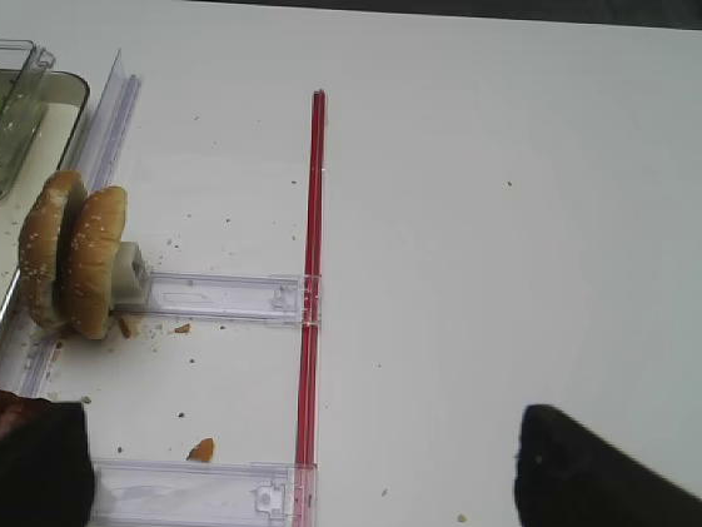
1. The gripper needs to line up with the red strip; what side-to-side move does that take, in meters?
right by 0.002 metres
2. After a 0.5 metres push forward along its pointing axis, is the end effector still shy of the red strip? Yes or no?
no
